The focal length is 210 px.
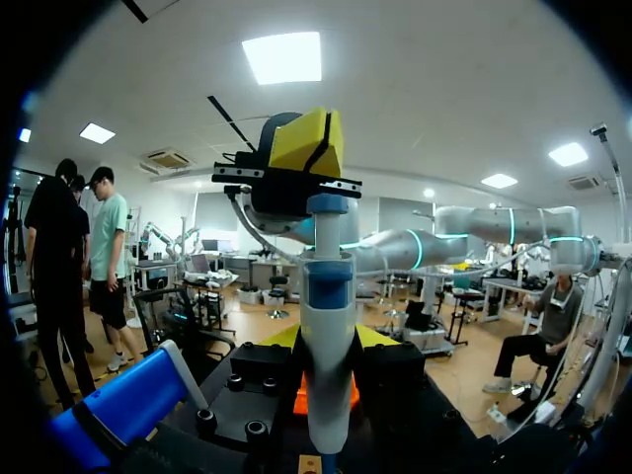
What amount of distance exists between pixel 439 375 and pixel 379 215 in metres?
4.357

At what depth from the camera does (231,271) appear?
16.821 ft

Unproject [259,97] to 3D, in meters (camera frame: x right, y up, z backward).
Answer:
(-0.683, 1.536, -1.665)

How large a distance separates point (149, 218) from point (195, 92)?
3.789 meters

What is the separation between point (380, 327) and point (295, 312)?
4.813ft

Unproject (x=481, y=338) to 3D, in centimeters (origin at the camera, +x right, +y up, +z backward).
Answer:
(221.3, -129.8, -217.0)

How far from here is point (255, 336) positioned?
231.9 cm

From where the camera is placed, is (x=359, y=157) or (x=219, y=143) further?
(x=359, y=157)

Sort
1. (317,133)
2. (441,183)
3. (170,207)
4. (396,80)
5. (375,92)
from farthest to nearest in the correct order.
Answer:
(170,207)
(441,183)
(375,92)
(396,80)
(317,133)

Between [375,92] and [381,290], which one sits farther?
[381,290]

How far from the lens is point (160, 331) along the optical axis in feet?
5.686

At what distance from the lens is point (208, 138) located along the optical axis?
239.2 centimetres

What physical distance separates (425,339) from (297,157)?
7.577 ft

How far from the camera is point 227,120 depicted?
6.566ft

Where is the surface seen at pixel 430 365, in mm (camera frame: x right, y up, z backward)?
(1078, -1231, -1726)

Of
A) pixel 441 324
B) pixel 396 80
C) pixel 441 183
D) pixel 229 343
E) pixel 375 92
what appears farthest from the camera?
pixel 441 183

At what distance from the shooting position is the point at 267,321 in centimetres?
285.5

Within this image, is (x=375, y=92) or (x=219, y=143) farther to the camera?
(x=219, y=143)

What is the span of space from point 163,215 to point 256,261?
2947mm

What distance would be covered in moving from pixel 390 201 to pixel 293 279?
10.765 feet

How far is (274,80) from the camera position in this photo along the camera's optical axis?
1377mm

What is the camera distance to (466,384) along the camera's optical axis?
1281mm

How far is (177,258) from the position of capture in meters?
2.235
